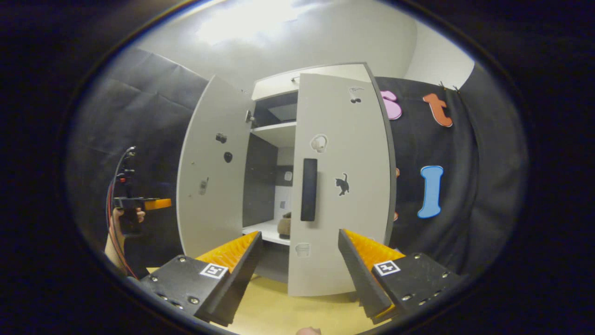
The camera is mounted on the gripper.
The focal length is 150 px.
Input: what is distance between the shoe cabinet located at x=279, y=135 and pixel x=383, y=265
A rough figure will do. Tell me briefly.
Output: The distance of the shoe cabinet located at x=279, y=135 from pixel x=383, y=265 is about 53cm.
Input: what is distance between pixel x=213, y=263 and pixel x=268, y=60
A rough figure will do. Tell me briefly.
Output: The distance of pixel x=213, y=263 from pixel x=268, y=60 is about 174cm.
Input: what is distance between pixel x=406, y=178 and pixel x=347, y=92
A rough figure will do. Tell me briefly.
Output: The distance of pixel x=406, y=178 from pixel x=347, y=92 is about 48cm.
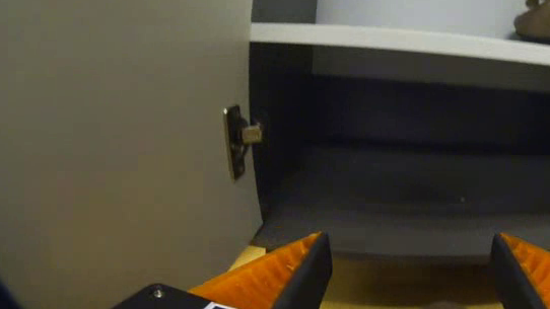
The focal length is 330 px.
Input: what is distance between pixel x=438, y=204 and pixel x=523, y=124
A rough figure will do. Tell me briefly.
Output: The distance of pixel x=438, y=204 from pixel x=523, y=124 is about 25cm.
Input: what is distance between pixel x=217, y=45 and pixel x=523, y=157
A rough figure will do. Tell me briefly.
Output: The distance of pixel x=217, y=45 from pixel x=523, y=157 is about 45cm.
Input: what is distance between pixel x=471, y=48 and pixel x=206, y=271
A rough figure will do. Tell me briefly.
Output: The distance of pixel x=471, y=48 from pixel x=206, y=271 is about 27cm.
